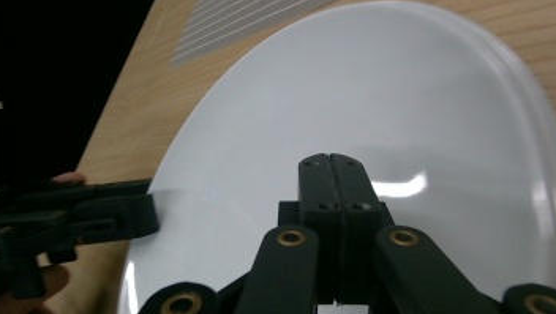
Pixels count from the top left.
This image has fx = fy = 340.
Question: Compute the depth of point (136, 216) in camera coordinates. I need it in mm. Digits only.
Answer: 195

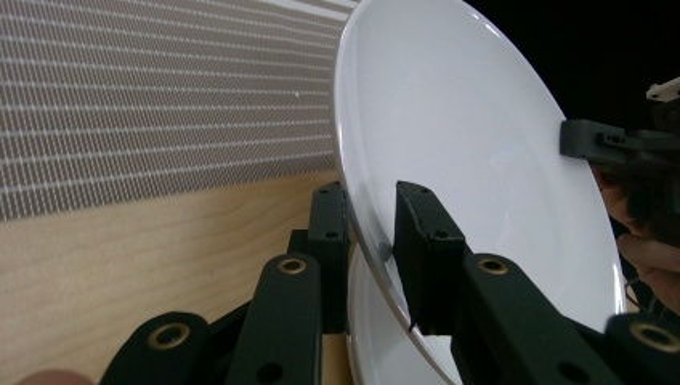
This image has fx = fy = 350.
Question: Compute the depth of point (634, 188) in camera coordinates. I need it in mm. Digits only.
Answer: 239

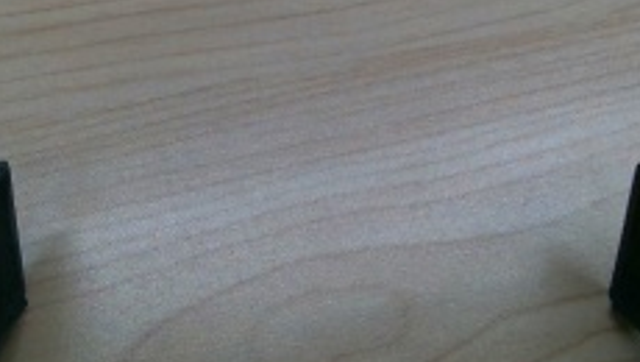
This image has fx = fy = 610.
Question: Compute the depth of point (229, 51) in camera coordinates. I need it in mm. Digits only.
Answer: 116

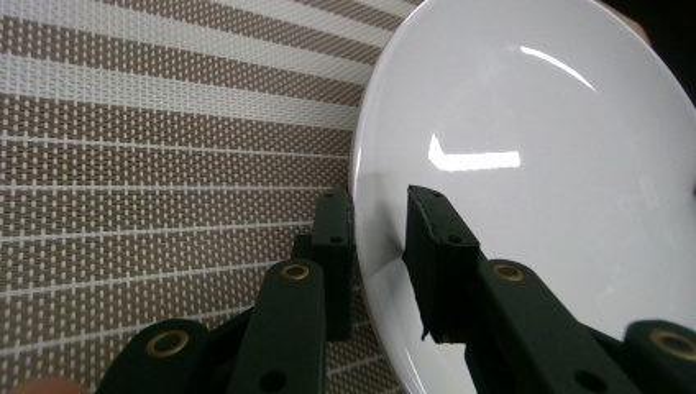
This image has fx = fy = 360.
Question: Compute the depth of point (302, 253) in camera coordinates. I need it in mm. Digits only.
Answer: 84

